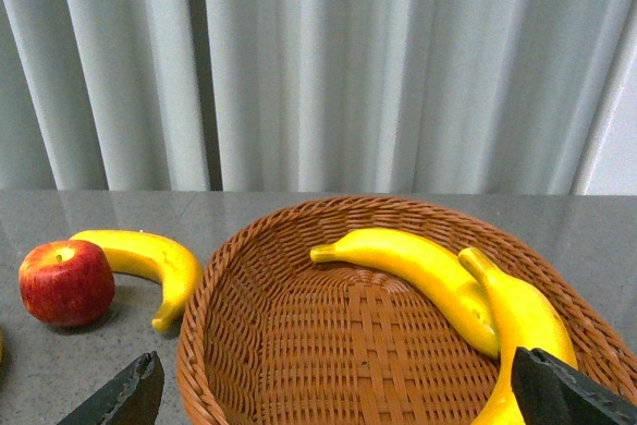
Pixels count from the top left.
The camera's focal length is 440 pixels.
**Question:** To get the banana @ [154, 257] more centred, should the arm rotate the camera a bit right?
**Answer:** No

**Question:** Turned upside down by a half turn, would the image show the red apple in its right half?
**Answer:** Yes

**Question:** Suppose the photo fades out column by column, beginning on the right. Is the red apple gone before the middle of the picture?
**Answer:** No

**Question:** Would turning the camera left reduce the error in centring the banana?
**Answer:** Yes

